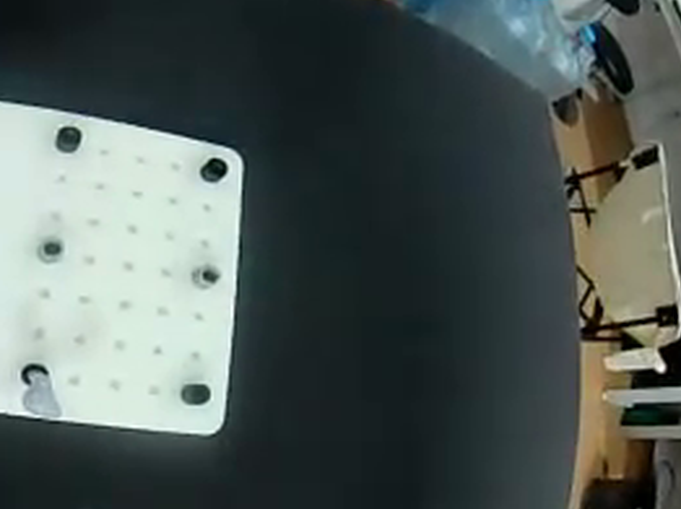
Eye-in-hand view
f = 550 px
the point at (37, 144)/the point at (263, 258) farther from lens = point at (263, 258)
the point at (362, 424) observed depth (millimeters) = 327
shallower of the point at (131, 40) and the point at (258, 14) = point at (131, 40)
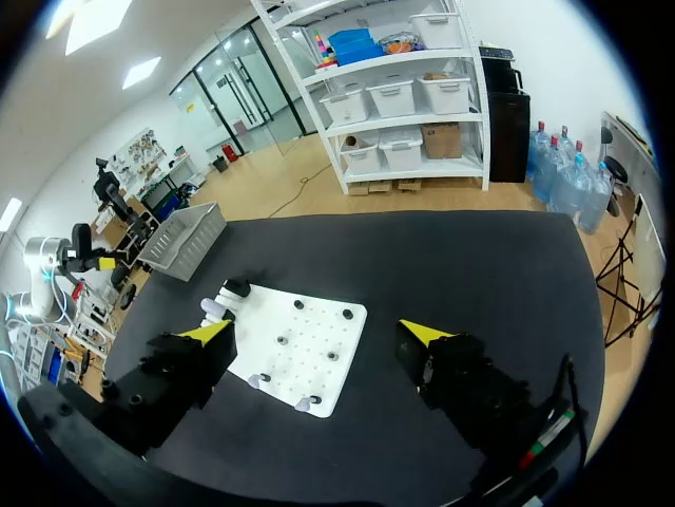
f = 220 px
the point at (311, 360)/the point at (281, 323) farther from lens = point at (281, 323)
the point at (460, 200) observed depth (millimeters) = 1321
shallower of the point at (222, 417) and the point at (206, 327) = point at (206, 327)
